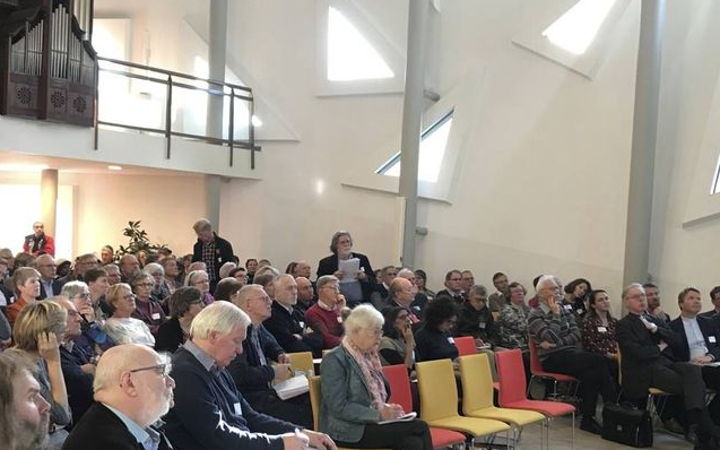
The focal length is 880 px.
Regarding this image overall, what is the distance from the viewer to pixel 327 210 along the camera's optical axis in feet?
40.0

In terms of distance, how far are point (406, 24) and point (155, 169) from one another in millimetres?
3752

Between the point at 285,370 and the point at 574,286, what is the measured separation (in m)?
4.79

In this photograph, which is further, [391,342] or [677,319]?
[677,319]

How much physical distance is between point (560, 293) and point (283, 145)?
539 cm

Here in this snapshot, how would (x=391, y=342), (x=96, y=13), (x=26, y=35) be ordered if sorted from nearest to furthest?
(x=391, y=342), (x=26, y=35), (x=96, y=13)

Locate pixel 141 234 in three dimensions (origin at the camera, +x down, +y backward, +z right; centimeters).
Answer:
(14, -1275, -320)

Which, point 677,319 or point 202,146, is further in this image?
point 202,146

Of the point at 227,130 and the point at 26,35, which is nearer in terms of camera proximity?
the point at 26,35

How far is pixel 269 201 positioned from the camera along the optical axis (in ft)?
41.2

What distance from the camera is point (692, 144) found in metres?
9.69

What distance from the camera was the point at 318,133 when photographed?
12.2 m

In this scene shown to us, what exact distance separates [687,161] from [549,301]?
2.85 metres

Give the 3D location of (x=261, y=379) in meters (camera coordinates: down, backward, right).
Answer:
(0.83, -4.73, -0.53)

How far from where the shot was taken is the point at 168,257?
8956 mm

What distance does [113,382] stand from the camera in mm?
2551

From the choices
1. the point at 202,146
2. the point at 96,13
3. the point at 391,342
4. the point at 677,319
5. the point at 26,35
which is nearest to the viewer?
the point at 391,342

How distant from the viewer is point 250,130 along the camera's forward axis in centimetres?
1248

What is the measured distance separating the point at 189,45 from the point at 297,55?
1.89m

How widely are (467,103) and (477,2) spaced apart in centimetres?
124

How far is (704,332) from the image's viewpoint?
24.7ft

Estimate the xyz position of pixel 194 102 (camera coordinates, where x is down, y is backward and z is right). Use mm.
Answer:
(-1655, -11769, -2227)

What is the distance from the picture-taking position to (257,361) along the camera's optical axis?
492 cm
